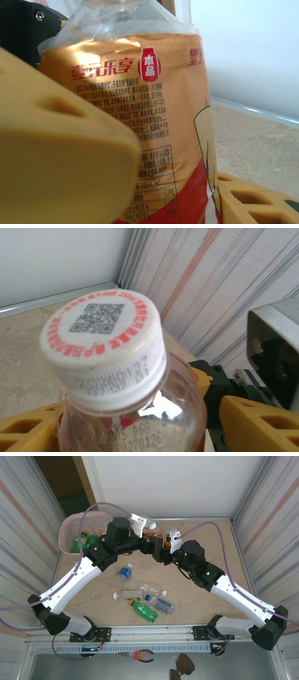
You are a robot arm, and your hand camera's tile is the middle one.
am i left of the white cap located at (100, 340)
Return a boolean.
False
